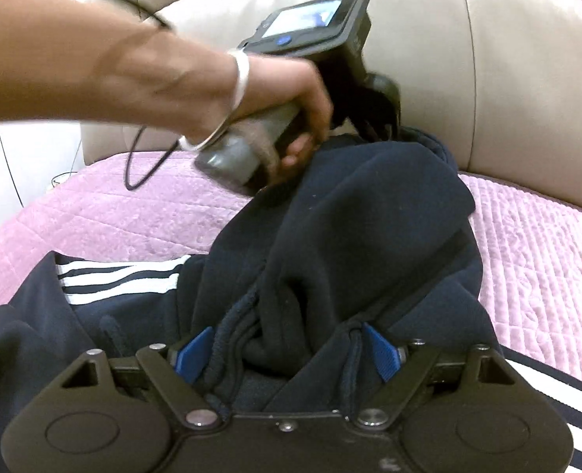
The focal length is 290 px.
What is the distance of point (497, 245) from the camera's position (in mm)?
274

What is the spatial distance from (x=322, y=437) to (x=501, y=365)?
0.205ft

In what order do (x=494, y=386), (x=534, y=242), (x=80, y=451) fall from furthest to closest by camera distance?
(x=534, y=242)
(x=494, y=386)
(x=80, y=451)

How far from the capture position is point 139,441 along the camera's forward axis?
40mm

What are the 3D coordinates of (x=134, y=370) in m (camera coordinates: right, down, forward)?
(-0.048, 0.040, 0.073)

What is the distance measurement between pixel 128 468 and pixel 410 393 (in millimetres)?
65

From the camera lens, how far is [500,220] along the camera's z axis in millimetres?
315

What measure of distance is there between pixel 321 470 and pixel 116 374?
2.67 inches

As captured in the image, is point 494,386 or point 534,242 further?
point 534,242

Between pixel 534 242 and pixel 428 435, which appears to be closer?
pixel 428 435

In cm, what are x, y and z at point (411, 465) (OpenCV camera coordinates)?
(2.2, 4.0, 3.6)

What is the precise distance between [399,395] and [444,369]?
0.027 metres

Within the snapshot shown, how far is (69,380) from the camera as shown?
0.057 metres

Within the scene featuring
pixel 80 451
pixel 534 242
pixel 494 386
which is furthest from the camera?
pixel 534 242

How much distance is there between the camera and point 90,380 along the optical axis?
0.066 m

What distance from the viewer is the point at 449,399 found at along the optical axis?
5.4 cm

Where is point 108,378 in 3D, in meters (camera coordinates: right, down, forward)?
(-0.050, 0.038, 0.060)

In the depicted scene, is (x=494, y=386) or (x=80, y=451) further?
(x=494, y=386)

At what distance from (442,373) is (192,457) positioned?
0.245 ft

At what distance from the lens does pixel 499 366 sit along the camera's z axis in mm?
66

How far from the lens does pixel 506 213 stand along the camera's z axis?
325 millimetres

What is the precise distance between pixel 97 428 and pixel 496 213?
17.32 inches

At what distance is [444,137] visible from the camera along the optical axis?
36.8 cm
